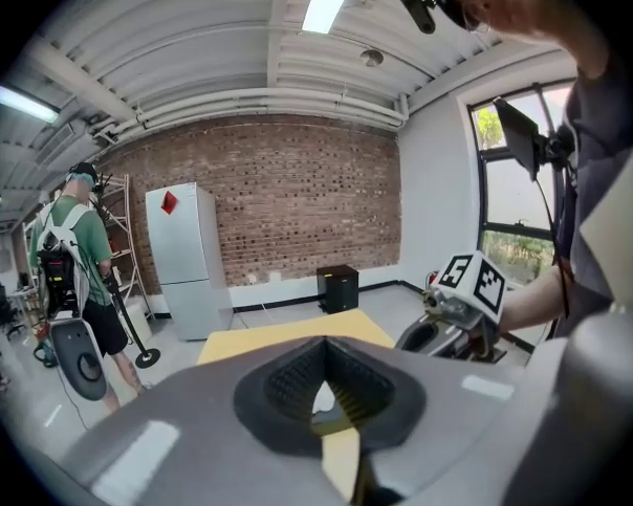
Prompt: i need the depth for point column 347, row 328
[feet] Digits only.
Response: 1.7

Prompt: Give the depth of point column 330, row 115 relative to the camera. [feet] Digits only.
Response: 5.8

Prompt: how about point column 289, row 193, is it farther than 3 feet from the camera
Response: Yes.

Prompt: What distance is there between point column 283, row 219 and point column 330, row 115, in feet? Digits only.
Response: 5.2

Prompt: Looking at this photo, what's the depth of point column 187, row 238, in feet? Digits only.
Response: 3.8

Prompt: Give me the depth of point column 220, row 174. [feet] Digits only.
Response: 5.4

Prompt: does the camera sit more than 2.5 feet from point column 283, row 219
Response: Yes.

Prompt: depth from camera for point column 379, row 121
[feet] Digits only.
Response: 6.0

